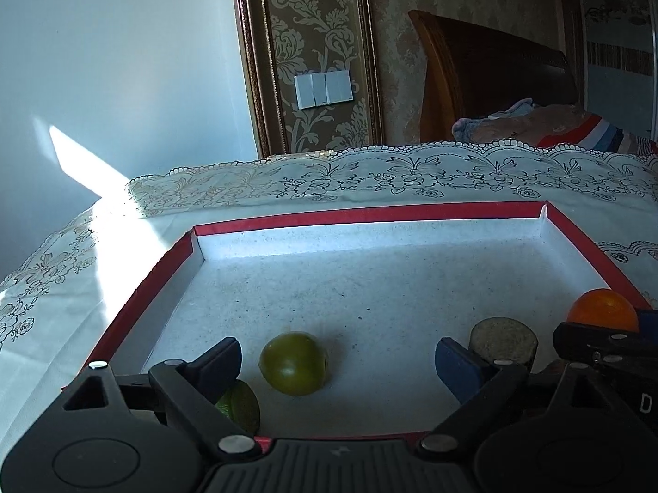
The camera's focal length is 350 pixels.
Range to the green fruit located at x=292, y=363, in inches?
It's 6.2 inches away.

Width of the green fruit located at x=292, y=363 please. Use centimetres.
The green fruit located at x=292, y=363: about 3.4 centimetres.

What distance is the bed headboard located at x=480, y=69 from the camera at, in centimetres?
Its depth is about 111.7 centimetres.

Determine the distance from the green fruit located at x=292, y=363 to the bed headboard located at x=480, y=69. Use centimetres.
Around 136.5 centimetres, point to point.

